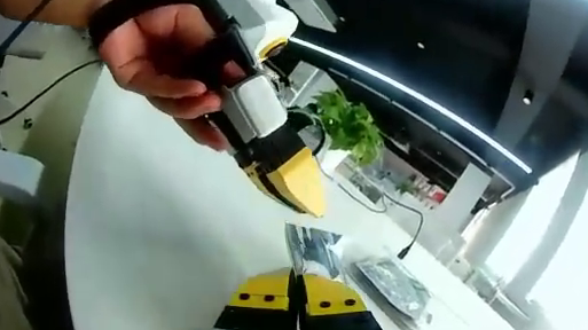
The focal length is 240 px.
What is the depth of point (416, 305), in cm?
27.6
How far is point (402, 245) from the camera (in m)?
0.674
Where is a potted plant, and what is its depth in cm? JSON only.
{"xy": [347, 123], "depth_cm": 92.1}
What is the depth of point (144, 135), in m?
0.231
